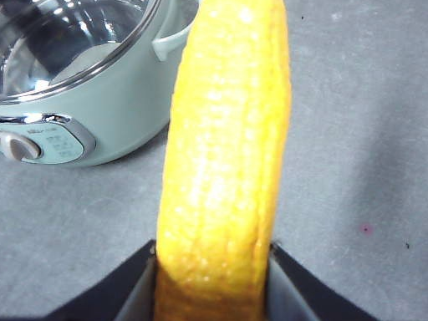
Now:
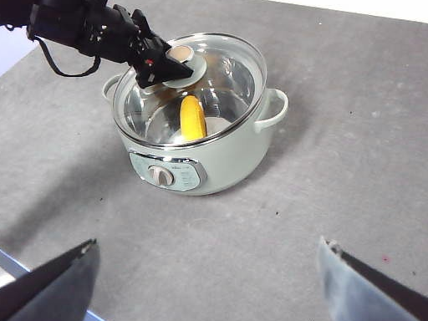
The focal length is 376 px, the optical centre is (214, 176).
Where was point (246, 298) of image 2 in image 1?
hidden
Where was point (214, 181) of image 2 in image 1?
[109, 144]
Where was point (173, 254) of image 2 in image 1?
[65, 258]
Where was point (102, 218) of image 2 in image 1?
out of view
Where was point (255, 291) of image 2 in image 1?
hidden
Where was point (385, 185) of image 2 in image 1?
[358, 119]
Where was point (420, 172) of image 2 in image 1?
[403, 95]
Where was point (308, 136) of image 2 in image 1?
hidden
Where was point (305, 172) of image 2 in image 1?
hidden
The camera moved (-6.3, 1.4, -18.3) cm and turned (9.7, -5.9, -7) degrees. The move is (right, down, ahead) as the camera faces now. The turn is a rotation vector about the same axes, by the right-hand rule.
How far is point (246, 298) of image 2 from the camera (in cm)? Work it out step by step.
In image 1: hidden, so can't triangulate
Depth by eye: about 50.5 cm
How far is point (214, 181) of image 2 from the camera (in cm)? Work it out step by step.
In image 1: (109, 144)
Lens distortion: small
Corrected for the turn = (109, 144) rotated by (-9.7, 5.9, 7) degrees = (151, 198)
Shift in x = 151 - 214 = -63 px
Pixels from centre = 151 - 214 = -63 px
Depth = (focal length * move right - pixels from centre * move ahead) / shift = (376 * (-6.3) - (-63) * (-18.3)) / (-63) = (-2368.8 - 1152.9) / (-63) = -3521.7 / (-63) = 55.9 cm
